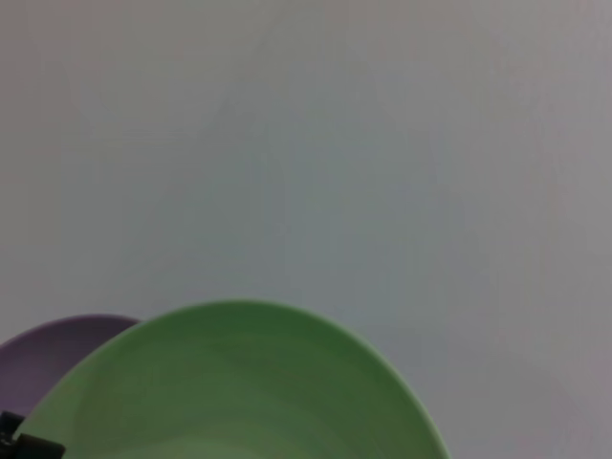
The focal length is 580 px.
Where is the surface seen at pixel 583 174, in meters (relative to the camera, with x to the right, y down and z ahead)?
(0.278, -0.058, 0.599)

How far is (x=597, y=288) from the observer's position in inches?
22.10

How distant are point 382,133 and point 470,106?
100 mm

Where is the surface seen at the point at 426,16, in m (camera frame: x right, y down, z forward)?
(0.133, -0.251, 0.684)

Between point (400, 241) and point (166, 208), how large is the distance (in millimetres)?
257

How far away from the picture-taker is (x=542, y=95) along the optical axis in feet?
2.079

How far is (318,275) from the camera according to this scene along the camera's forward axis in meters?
0.596

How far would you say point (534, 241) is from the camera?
58.3 cm

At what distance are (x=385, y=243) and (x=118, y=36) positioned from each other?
1.364 feet

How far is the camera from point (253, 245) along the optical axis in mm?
615

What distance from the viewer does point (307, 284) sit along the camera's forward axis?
0.594 metres

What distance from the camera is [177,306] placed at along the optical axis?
60.1 centimetres

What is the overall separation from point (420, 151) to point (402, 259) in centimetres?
12.4

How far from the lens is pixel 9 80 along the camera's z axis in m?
0.698

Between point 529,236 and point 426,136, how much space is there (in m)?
0.152

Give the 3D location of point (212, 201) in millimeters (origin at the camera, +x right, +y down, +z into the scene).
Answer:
(-110, -33, 638)

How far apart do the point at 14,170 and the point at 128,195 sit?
13.7cm

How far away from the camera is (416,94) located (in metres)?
0.653
